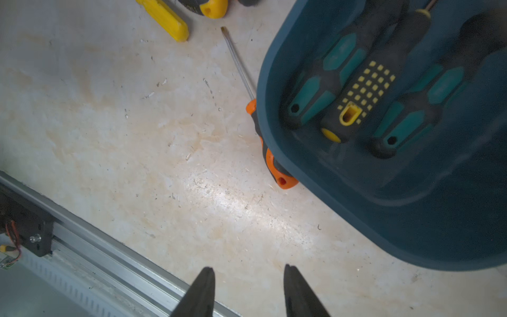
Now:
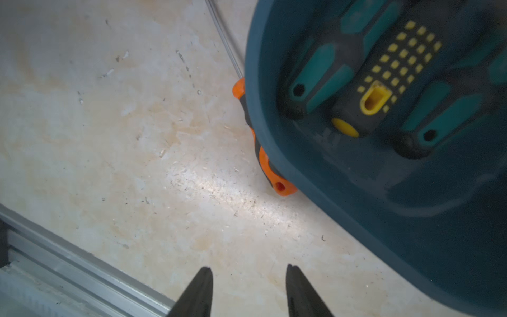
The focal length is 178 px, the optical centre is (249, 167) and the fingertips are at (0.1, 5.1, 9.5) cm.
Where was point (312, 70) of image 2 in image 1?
[304, 94]
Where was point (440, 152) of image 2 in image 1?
[403, 153]
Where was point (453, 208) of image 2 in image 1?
[421, 199]
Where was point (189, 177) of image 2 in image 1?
[209, 176]
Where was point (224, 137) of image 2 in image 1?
[238, 143]
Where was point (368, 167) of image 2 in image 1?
[352, 167]
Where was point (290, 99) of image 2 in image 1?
[289, 115]
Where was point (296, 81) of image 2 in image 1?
[293, 102]
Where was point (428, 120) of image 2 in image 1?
[390, 129]
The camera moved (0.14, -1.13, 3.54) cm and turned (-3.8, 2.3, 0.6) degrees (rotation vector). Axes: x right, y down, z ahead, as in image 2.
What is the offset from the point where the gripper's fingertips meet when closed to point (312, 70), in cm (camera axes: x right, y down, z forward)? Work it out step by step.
Same point in image 1: (304, 94)
Lens distortion: small
With the camera's turn undone = (304, 94) rotated by (3.8, -2.3, -0.6) degrees = (297, 80)
Parallax in x = 297 − 312 = -15 px
Pixels from centre = 297 − 249 = 48 px
Depth = (focal length × move right − pixels from centre × move ahead) ÷ parallax = (178 × 0.14 − 48 × 3.54) ÷ (-15) = (24.92 − 169.92) ÷ (-15) = -145 ÷ (-15) = 9.7 cm
Right of the camera ≈ 3.4 cm
Down from the camera ≈ -4.9 cm
From the fingertips = (right, down, depth) − fingertips = (3.4, -4.9, 9.7) − (0.1, 5.1, 9.5) = (3.3, -10.0, 0.2) cm
Between the fingers? no
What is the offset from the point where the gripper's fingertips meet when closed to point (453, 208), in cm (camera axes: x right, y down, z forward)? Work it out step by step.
Same point in image 1: (421, 199)
Lens distortion: small
With the camera's turn undone = (421, 199) rotated by (3.8, -2.3, -0.6) degrees = (406, 184)
Parallax in x = 406 − 453 = -47 px
Pixels from centre = 406 − 249 = 157 px
Depth = (focal length × move right − pixels from centre × move ahead) ÷ parallax = (178 × 0.14 − 157 × 3.54) ÷ (-47) = (24.92 − 555.78) ÷ (-47) = -530.86 ÷ (-47) = 11.3 cm
Right of the camera ≈ 13.0 cm
Down from the camera ≈ 2.4 cm
From the fingertips = (right, down, depth) − fingertips = (13.0, 2.4, 11.3) − (0.1, 5.1, 9.5) = (12.9, -2.7, 1.8) cm
Between the fingers? no
